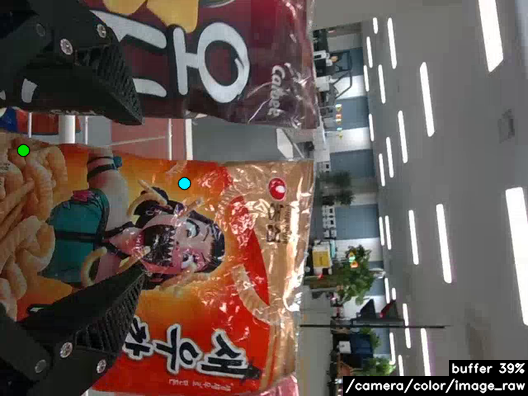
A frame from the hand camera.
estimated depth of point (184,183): 200 mm.
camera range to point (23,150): 202 mm.
